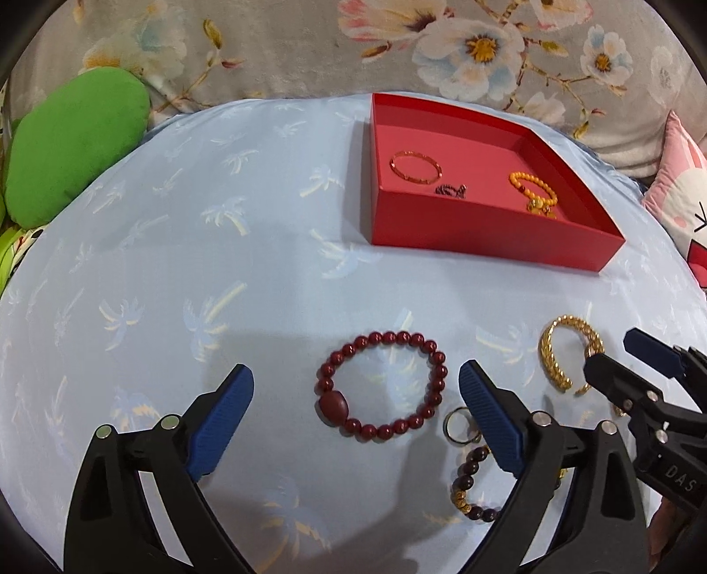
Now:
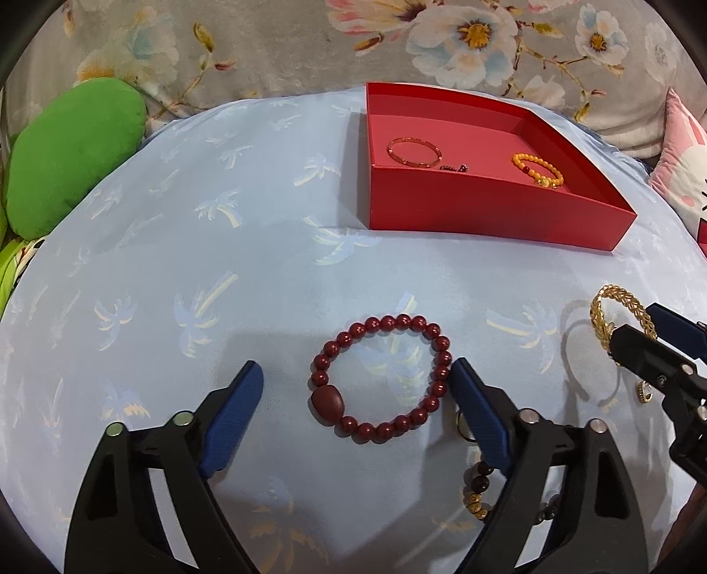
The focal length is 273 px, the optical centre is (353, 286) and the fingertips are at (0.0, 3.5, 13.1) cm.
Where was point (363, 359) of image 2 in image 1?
[364, 368]
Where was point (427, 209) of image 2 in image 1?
[427, 230]
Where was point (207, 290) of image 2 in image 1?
[215, 297]
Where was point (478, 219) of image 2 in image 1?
[474, 240]
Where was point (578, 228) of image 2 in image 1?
[568, 251]
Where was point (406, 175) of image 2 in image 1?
[410, 198]
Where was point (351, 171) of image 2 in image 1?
[355, 184]
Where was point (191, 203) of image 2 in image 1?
[197, 206]
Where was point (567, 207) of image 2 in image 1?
[557, 233]
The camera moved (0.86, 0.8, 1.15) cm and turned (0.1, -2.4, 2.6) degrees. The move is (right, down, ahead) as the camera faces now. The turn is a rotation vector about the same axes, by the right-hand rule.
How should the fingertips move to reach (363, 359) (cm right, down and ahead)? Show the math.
In image 1: (364, 368)
Lens distortion: small
With the camera's turn undone = (364, 368) rotated by (-0.1, 2.4, -2.6) degrees = (379, 368)
Shift in x = 379 − 363 = 16 px
Pixels from centre = 379 − 353 = 26 px
Depth = (focal length × move right − pixels from centre × move ahead) ÷ shift = (273 × 0.86 − 26 × 1.15) ÷ 16 = (234.78 − 29.9) ÷ 16 = 204.88 ÷ 16 = 12.8 cm
Right of the camera = (x − centre x) × depth ÷ focal length = (363 − 353) × 12.8 ÷ 273 = 0.5 cm
Down from the camera = (y − centre y) × depth ÷ focal length = (359 − 286) × 12.8 ÷ 273 = 3.4 cm
Offset = (right, down, depth) − fingertips = (0.5, 3.4, 12.8) − (0.0, 3.5, 13.1) = (0.5, -0.1, -0.3) cm
Between the fingers? yes
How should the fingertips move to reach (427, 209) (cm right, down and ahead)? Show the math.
In image 1: (427, 230)
Lens distortion: too large to triangulate
Estimated depth ≈ 15.6 cm
Right of the camera ≈ 4.4 cm
Down from the camera ≈ -4.7 cm
Offset = (right, down, depth) − fingertips = (4.4, -4.7, 15.6) − (0.0, 3.5, 13.1) = (4.4, -8.2, 2.5) cm
Between the fingers? no
